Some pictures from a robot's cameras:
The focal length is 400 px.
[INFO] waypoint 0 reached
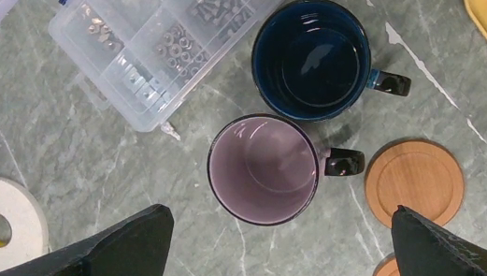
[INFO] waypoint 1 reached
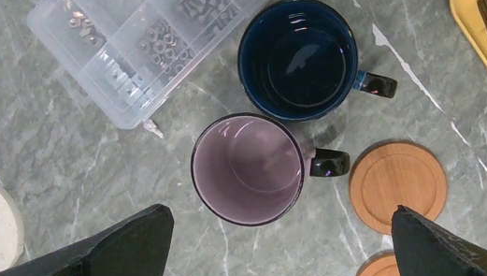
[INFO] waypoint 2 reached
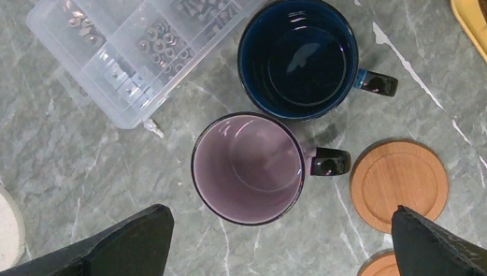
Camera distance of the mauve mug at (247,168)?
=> 0.395 m
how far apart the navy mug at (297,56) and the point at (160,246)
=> 0.272 m
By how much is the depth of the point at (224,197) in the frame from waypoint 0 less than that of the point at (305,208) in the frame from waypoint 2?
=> 0.062 m
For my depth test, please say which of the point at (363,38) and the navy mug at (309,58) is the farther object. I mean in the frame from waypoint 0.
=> the navy mug at (309,58)
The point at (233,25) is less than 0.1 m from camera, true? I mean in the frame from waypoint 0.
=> no
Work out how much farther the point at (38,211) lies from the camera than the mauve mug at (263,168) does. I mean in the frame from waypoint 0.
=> 0.081 m
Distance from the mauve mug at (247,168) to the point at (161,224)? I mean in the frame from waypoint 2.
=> 0.255 m
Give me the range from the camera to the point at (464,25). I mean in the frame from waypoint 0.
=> 0.338 m
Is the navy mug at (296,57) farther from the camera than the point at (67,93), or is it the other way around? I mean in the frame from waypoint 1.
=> the point at (67,93)
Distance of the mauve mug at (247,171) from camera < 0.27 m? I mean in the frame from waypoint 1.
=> no
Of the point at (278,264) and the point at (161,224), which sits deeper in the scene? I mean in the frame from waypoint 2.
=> the point at (278,264)
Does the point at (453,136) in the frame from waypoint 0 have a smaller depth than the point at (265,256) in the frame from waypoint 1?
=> yes
